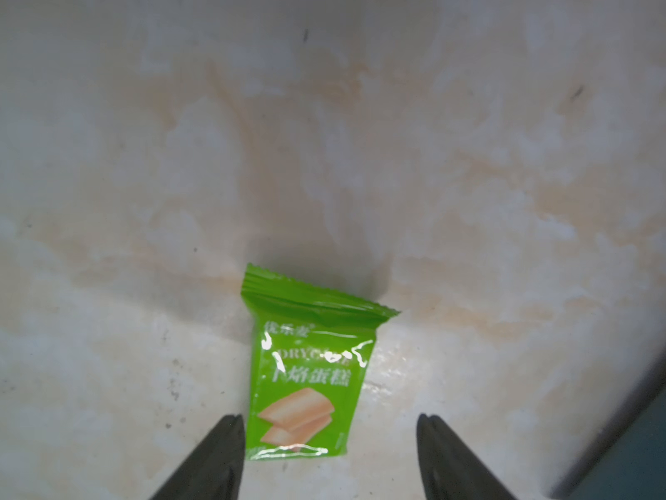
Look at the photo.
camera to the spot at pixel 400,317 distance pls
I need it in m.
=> The spot at pixel 400,317 sits about 0.115 m away.
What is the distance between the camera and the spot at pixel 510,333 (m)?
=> Depth: 0.124 m.
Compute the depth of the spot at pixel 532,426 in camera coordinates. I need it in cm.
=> Its depth is about 14.7 cm.
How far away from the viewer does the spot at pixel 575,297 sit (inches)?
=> Its depth is about 4.8 in.
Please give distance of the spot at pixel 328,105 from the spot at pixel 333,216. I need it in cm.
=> About 3.3 cm, straight-line.
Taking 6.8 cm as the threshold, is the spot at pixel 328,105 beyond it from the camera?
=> Yes
